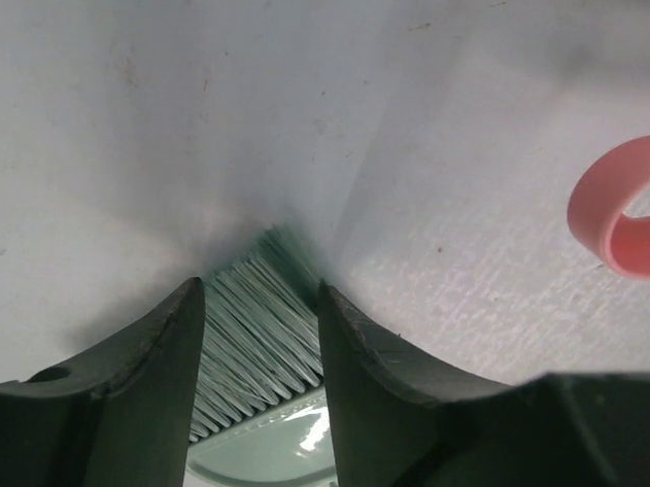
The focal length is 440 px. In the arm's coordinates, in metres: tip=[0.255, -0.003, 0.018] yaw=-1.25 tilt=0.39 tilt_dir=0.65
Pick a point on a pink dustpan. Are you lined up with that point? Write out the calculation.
Pink dustpan: pixel (643, 245)
Spot straight below the gripper: (260, 282)
Error right in the image: about 0.084 m
Error up in the image: about 0.044 m
Image right, in the arm's axes = (cos(yaw), sin(yaw)) = (cos(-1.25), sin(-1.25)) = (0.315, -0.949)
Image up, in the arm's axes = (-sin(yaw), cos(yaw)) = (0.949, 0.315)
Move = error right * image right + error up * image up = 0.084 * (0.315, -0.949) + 0.044 * (0.949, 0.315) = (0.068, -0.066) m
Target = tip + move = (0.255, -0.003) + (0.068, -0.066) = (0.323, -0.069) m
Distance to move = sqrt(0.068^2 + (-0.066)^2) = 0.095 m
Lined up (within 0.02 m)? 0.095 >= 0.02, so no
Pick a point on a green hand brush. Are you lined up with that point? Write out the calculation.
Green hand brush: pixel (261, 441)
Spot straight below the gripper: (260, 282)
Error right in the image: about 0.000 m
Error up in the image: about -0.086 m
Image right, in the arm's axes = (cos(yaw), sin(yaw)) = (cos(-1.25), sin(-1.25)) = (0.315, -0.949)
Image up, in the arm's axes = (-sin(yaw), cos(yaw)) = (0.949, 0.315)
Move = error right * image right + error up * image up = 0.000 * (0.315, -0.949) + (-0.086) * (0.949, 0.315) = (-0.082, -0.027) m
Target = tip + move = (0.255, -0.003) + (-0.082, -0.027) = (0.173, -0.030) m
Distance to move = sqrt((-0.082)^2 + (-0.027)^2) = 0.086 m
Lined up (within 0.02 m)? 0.086 >= 0.02, so no
